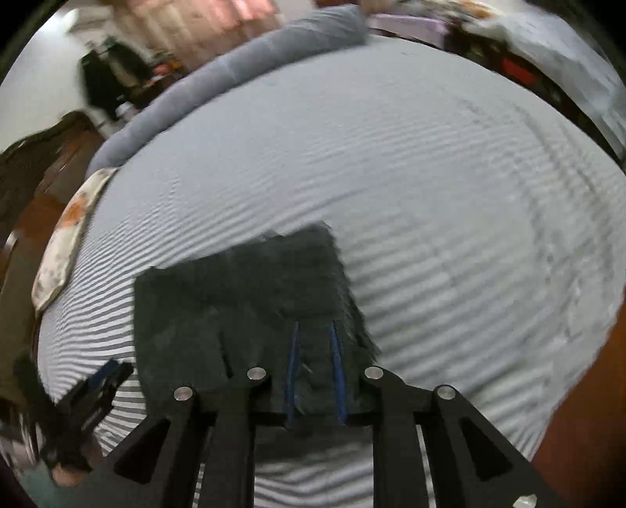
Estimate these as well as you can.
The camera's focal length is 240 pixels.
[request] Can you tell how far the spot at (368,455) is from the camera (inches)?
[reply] 5.9 in
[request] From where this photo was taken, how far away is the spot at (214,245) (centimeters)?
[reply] 30.8 cm
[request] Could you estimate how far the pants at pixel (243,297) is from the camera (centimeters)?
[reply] 23.2 cm
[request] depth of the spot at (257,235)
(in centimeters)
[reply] 29.2 cm
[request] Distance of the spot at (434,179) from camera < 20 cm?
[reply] Nope
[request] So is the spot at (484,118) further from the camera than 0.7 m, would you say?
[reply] Nope
